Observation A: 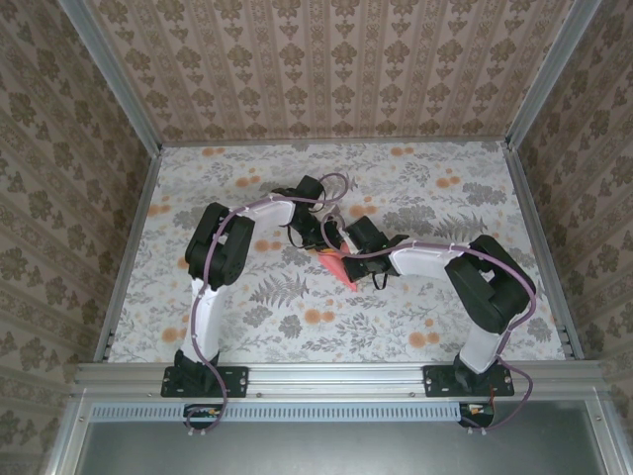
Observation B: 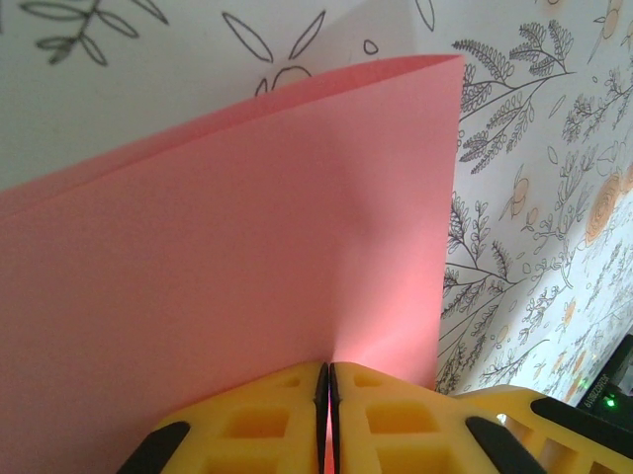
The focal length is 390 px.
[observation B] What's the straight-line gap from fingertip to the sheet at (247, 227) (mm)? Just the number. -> 49
